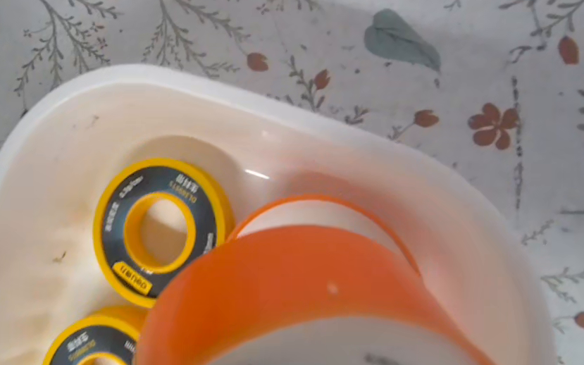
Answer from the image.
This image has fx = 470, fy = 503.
Operator: Pixel (31,253) is less than 120 millimetres from camera, true? Return a boolean.
Robot: false
Operator: How far is pixel (291,194) from where the picture was taken? Give it in millimeters. No need to be exact. Say it as you would aloud.
Robot: one hundred ninety-four millimetres
Operator: What distance is pixel (526,91) from the camera at? Give it in millimeters. No need to be exact. Say it as you would aloud.
Robot: two hundred one millimetres
Operator: Pixel (580,208) — depth? Give it in millimeters. No need to be exact. Say it as you would aloud.
Robot: one hundred ninety-eight millimetres
Operator: How much distance separates the camera from pixel (122,161)? Give it in millimeters. No need to be exact. Say it as you would aloud.
Robot: one hundred eighty-eight millimetres
